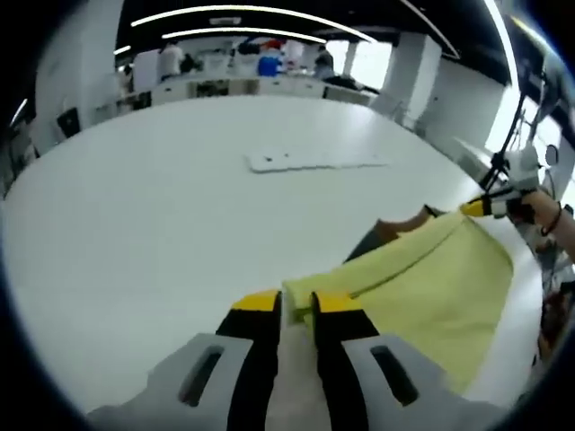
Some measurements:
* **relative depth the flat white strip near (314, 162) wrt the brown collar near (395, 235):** 9.6 centimeters.
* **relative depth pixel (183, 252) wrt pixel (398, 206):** -9.8 centimeters.
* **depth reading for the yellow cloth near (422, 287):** 13.6 centimeters.
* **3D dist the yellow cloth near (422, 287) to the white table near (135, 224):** 29.0 centimeters.
